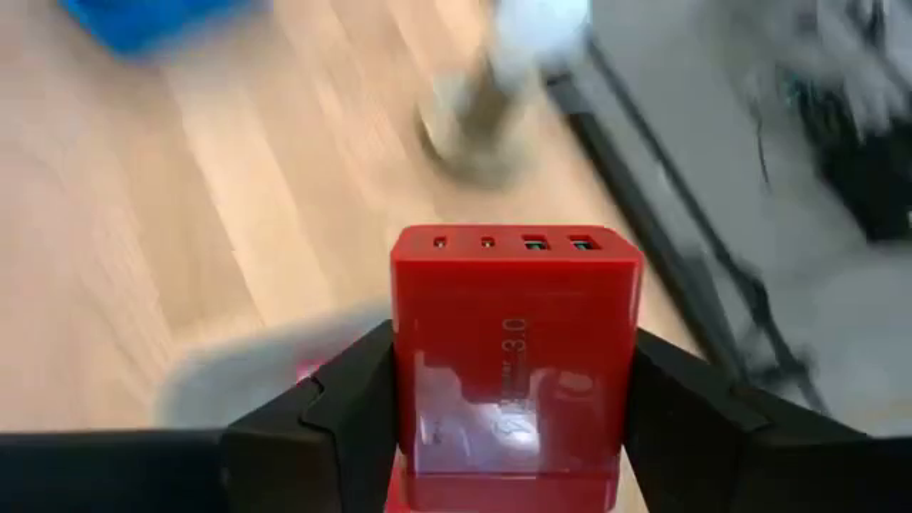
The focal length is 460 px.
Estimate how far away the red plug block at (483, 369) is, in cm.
8.4
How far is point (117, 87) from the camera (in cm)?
30.6
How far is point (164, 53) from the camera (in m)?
0.326
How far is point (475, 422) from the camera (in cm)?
8.6
